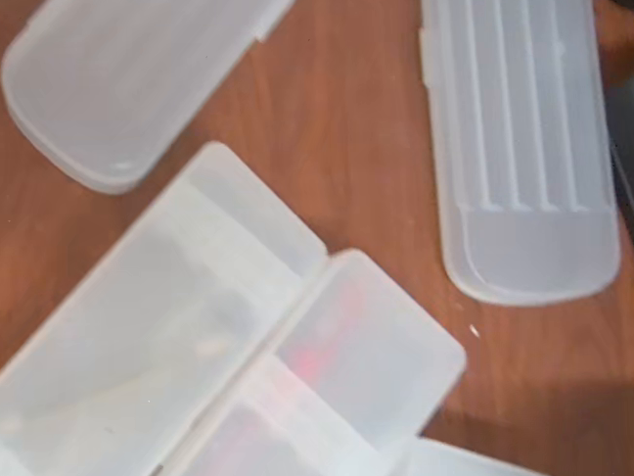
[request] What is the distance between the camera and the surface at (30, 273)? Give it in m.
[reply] 0.260m
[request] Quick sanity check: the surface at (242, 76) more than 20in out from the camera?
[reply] no
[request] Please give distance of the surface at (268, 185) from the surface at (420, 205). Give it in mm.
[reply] 75mm
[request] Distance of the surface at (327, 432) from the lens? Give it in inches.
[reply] 10.9in
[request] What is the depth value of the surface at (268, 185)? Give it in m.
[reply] 0.312m
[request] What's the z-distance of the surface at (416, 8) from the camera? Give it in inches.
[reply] 14.6in
